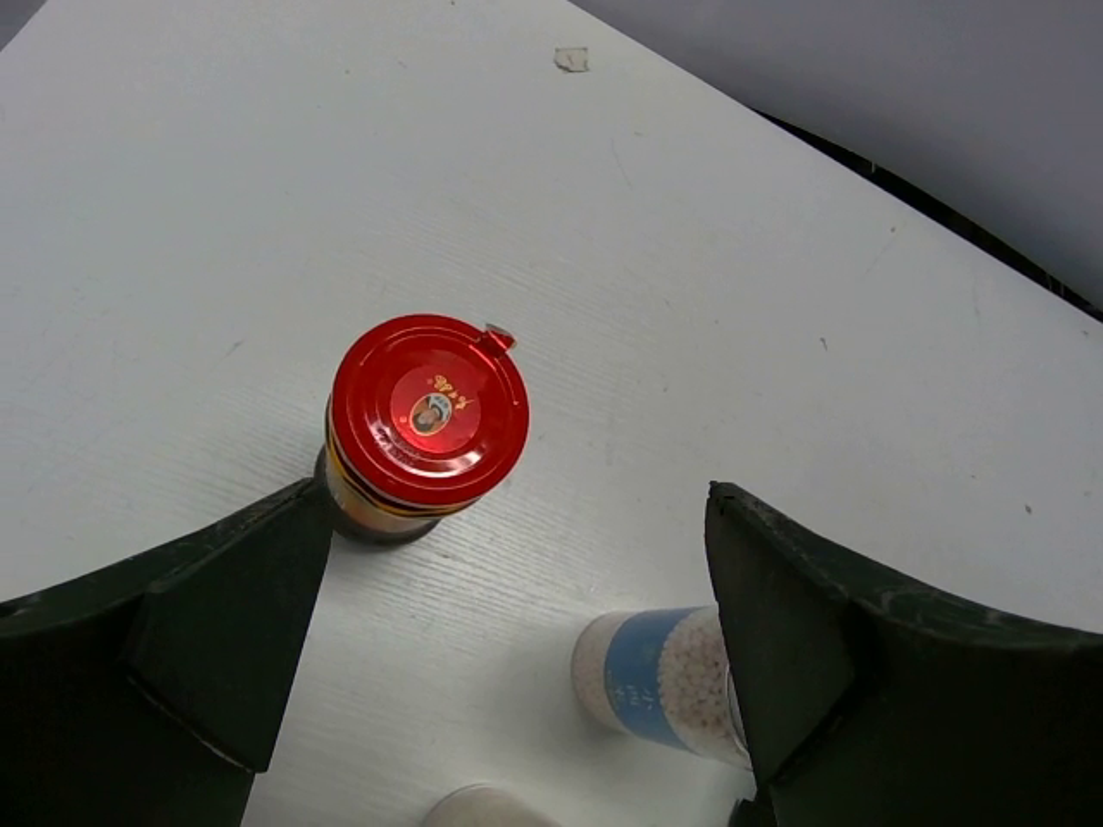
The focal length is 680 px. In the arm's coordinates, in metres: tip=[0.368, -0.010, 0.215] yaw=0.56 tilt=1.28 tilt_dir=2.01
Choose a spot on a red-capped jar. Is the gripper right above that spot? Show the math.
Red-capped jar: pixel (426, 409)
Spot straight below the gripper: (372, 594)
Offset right in the image ≈ -0.008 m (measured parallel to the ground, though from here the point appears right of the landing spot)
Offset up in the image ≈ 0.044 m
Image right, in the arm's axes = (cos(yaw), sin(yaw)) = (cos(0.56), sin(0.56)) = (0.847, 0.531)
Image up, in the arm's axes = (-sin(yaw), cos(yaw)) = (-0.531, 0.847)
Move = offset right × image right + offset up × image up = -0.008 × (0.847, 0.531) + 0.044 × (-0.531, 0.847) = (-0.030, 0.033) m
Goal = tip + move = (0.368, -0.010) + (-0.030, 0.033) = (0.338, 0.023) m
Distance to move = √((-0.030)² + 0.033²) = 0.045 m
Lined up (within 0.02 m)? 0.045 ≥ 0.02, so no
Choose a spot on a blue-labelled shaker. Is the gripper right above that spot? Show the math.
Blue-labelled shaker: pixel (664, 681)
Spot straight below the gripper: (372, 594)
Offset right in the image ≈ 0.100 m
Offset up in the image ≈ -0.038 m
Image right, in the arm's axes = (cos(yaw), sin(yaw)) = (cos(0.56), sin(0.56)) = (0.847, 0.531)
Image up, in the arm's axes = (-sin(yaw), cos(yaw)) = (-0.531, 0.847)
Move = offset right × image right + offset up × image up = 0.100 × (0.847, 0.531) + (-0.038) × (-0.531, 0.847) = (0.105, 0.021) m
Goal = tip + move = (0.368, -0.010) + (0.105, 0.021) = (0.473, 0.011) m
Distance to move = √(0.105² + 0.021²) = 0.107 m
Lined up (within 0.02 m)? 0.107 ≥ 0.02, so no
